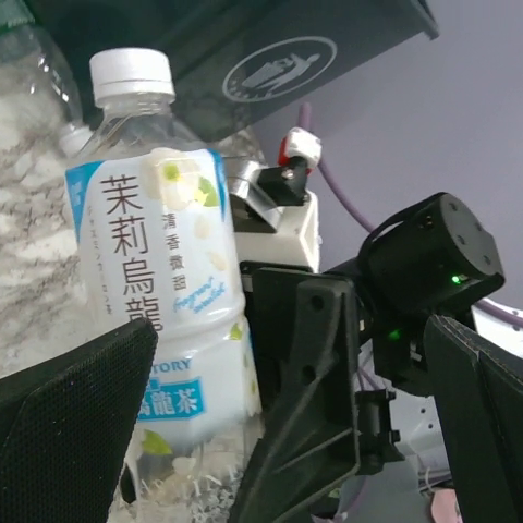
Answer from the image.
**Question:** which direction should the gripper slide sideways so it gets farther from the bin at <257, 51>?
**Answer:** right

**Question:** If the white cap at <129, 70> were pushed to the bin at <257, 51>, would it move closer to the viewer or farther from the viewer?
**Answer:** farther

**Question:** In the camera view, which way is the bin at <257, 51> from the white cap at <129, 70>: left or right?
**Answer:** right

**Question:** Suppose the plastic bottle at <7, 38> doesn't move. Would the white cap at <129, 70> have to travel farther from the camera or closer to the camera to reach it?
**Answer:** farther

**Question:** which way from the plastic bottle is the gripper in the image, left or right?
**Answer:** right

